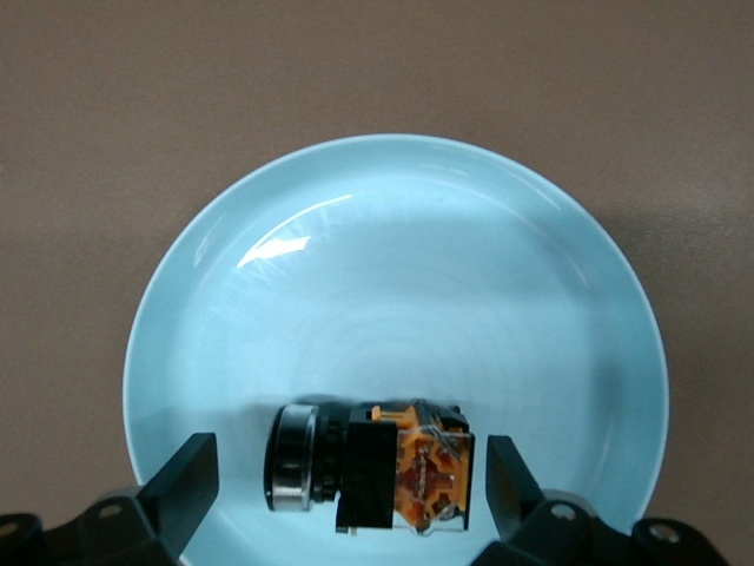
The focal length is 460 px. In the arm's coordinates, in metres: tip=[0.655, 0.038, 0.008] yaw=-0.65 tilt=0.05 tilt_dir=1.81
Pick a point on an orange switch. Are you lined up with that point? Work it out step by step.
Orange switch: at (371, 481)
Going straight down, the gripper lands at: (352, 460)
Offset right in the picture ≈ 0.008 m
Offset up in the picture ≈ 0.001 m
Picture right, in the arm's axes = (cos(yaw), sin(yaw)) = (cos(-0.65), sin(-0.65)) = (0.796, -0.605)
Picture up, in the arm's axes = (-sin(yaw), cos(yaw)) = (0.605, 0.796)
Move = offset right * picture right + offset up * picture up = 0.008 * (0.796, -0.605) + 0.001 * (0.605, 0.796) = (0.007, -0.004) m
Goal = tip + move = (0.655, 0.038) + (0.007, -0.004) = (0.662, 0.034) m
Length of the move = sqrt(0.007^2 + (-0.004)^2) = 0.008 m
Lined up (within 0.02 m)? 0.008 < 0.02, so yes
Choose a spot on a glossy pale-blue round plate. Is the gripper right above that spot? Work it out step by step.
Glossy pale-blue round plate: at (389, 272)
Going straight down, the gripper lands at: (352, 460)
Offset right in the picture ≈ 0.014 m
Offset up in the picture ≈ 0.067 m
Picture right, in the arm's axes = (cos(yaw), sin(yaw)) = (cos(-0.65), sin(-0.65)) = (0.796, -0.605)
Picture up, in the arm's axes = (-sin(yaw), cos(yaw)) = (0.605, 0.796)
Move = offset right * picture right + offset up * picture up = 0.014 * (0.796, -0.605) + 0.067 * (0.605, 0.796) = (0.052, 0.045) m
Goal = tip + move = (0.655, 0.038) + (0.052, 0.045) = (0.707, 0.083) m
Length of the move = sqrt(0.052^2 + 0.045^2) = 0.069 m
Lined up (within 0.02 m)? 0.069 >= 0.02, so no
